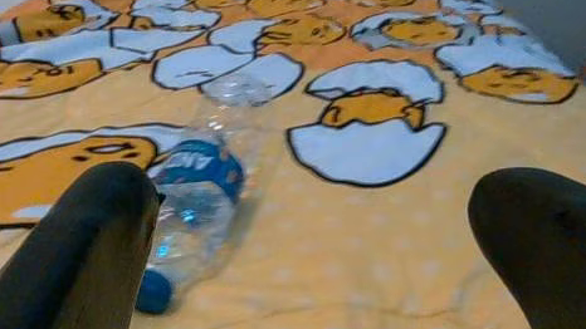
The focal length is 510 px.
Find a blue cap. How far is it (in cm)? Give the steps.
Pixel: (154, 296)
Endpoints: (150, 312), (160, 272)
Span in the image = sqrt((160 - 150)^2 + (312 - 272)^2) = 41 px
Physical span ≈ 2.2 cm
Distance from the camera = focal length * physical span / span in the image = 510 * 2.2 / 41 = 27.4 cm
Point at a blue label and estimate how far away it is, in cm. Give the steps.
Pixel: (196, 160)
Endpoints: (169, 159), (243, 178)
Span in the image = sqrt((243 - 169)^2 + (178 - 159)^2) = 76 px
Physical span ≈ 5.1 cm
Distance from the camera = focal length * physical span / span in the image = 510 * 5.1 / 76 = 34.2 cm
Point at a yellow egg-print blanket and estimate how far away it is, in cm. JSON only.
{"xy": [359, 323], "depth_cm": 27.4}
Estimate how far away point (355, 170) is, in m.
0.390
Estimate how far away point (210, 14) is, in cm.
79.2
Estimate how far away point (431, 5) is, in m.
0.810
